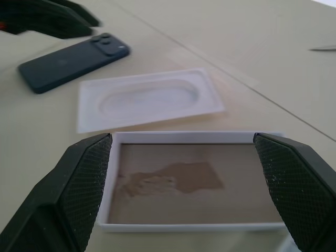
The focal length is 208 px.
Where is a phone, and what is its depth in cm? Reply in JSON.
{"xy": [71, 62], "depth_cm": 31.5}
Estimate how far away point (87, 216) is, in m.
0.069
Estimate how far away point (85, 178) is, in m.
0.069
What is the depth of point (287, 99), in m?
0.278
